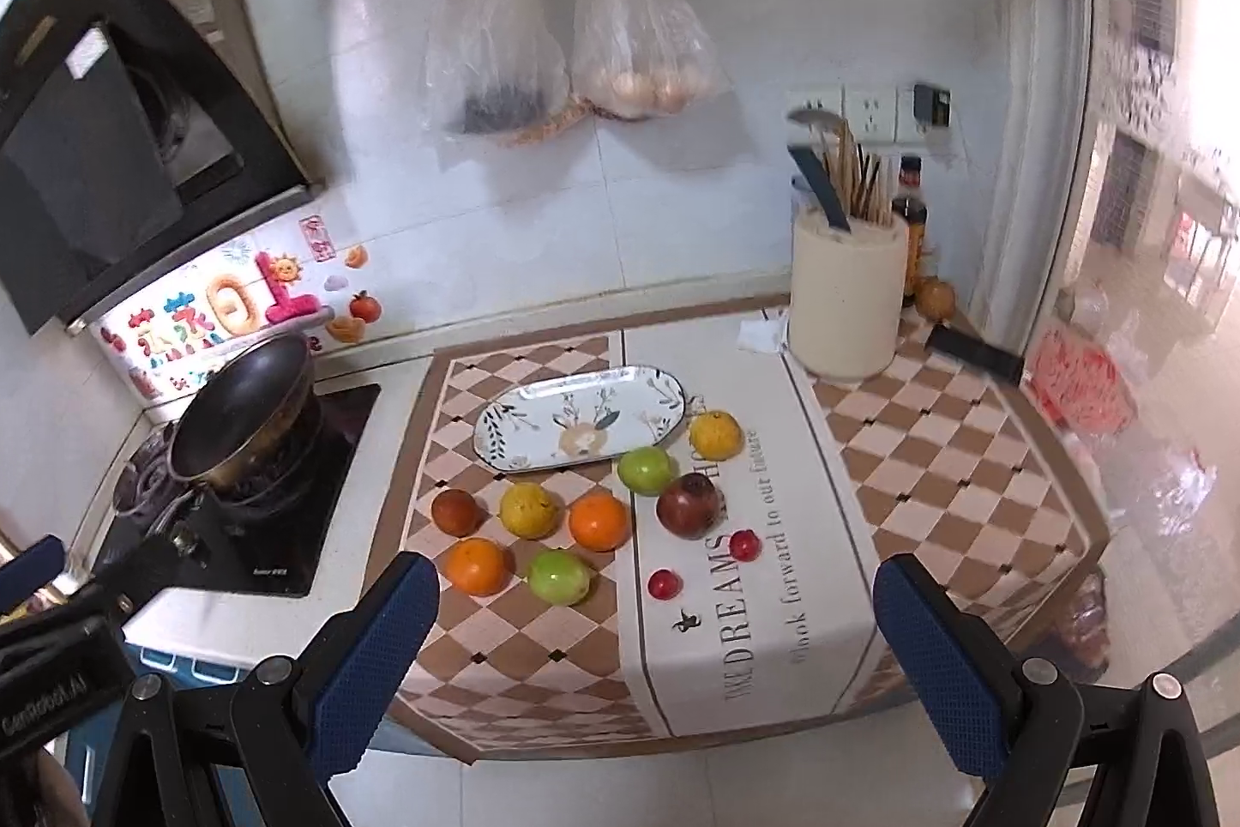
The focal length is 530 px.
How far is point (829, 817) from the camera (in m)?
0.843
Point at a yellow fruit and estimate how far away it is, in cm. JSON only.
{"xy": [530, 510], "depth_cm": 54.2}
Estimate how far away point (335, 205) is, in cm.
66.4
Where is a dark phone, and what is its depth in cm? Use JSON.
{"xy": [976, 353], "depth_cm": 67.7}
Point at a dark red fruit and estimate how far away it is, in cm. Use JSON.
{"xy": [689, 505], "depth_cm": 51.8}
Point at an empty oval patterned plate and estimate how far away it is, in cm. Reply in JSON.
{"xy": [650, 389], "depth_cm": 70.5}
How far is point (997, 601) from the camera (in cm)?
45.5
